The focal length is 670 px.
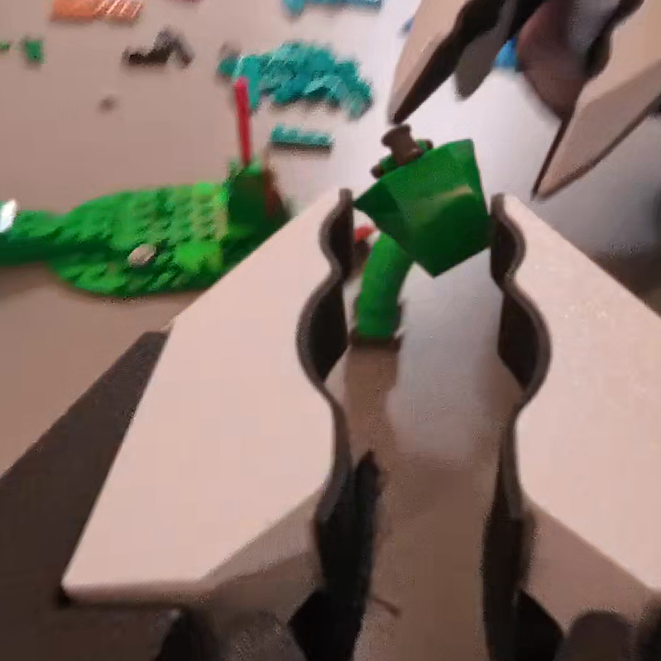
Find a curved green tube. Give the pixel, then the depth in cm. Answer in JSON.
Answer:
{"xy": [378, 289], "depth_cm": 22.9}

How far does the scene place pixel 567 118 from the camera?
0.158m

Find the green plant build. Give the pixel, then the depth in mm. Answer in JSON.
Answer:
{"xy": [110, 237], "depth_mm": 267}

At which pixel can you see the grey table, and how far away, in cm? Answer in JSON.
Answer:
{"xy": [59, 74], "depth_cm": 37.2}

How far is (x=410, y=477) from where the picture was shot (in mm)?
209

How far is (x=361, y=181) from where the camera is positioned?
0.315 metres

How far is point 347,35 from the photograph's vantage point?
0.430 meters

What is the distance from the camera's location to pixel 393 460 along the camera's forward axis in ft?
0.698

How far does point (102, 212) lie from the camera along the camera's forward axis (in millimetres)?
284
